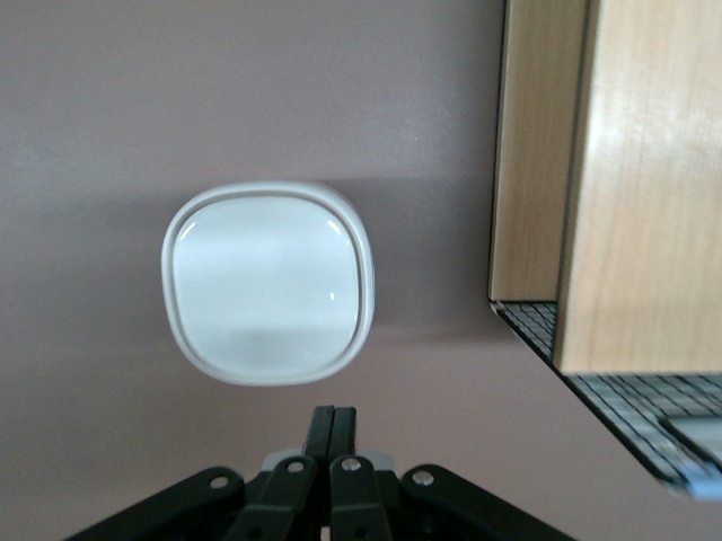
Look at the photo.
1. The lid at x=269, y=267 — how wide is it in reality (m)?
Approximately 0.130 metres
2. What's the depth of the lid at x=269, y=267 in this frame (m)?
Approximately 0.268 metres
